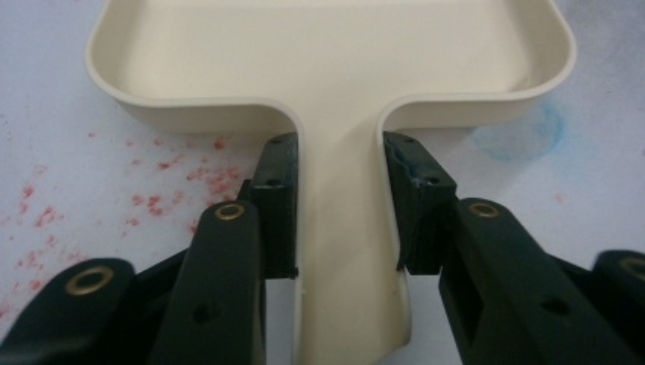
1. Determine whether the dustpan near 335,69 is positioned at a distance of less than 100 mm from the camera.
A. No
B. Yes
A. No
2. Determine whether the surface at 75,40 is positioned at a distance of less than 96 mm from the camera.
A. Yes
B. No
B. No
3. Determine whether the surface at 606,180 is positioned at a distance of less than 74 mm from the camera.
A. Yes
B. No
B. No
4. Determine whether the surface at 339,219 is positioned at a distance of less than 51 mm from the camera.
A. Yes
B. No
B. No
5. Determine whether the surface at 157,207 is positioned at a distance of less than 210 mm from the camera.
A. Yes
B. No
A. Yes
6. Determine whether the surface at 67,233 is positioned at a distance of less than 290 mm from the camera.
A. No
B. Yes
B. Yes
